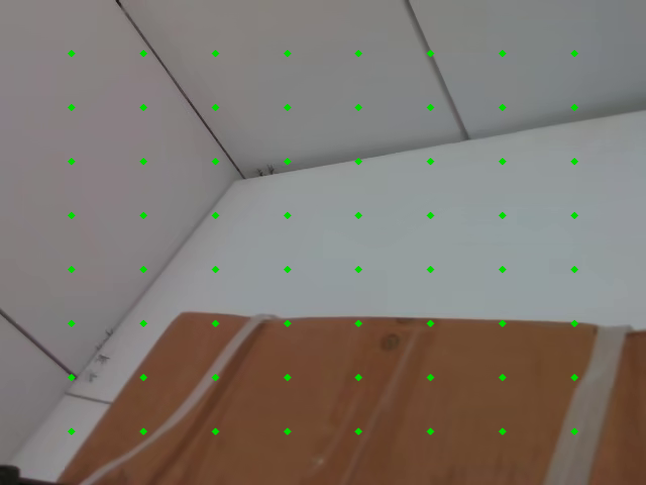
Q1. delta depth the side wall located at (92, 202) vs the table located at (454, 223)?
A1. Roughly 0.186 m.

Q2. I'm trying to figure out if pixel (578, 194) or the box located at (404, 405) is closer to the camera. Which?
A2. I'd say the box located at (404, 405).

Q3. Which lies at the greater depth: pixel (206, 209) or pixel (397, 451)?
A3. My answer is pixel (206, 209).

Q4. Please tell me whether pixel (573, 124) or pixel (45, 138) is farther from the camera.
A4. The farther one is pixel (45, 138).

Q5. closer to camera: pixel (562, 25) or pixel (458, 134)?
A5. Going with pixel (562, 25).

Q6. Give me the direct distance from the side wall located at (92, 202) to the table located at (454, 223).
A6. It's about 0.445 m.

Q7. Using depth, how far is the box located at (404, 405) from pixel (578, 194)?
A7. Looks like 0.232 m.

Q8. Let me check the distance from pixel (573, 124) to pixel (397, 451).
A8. Around 0.366 m.

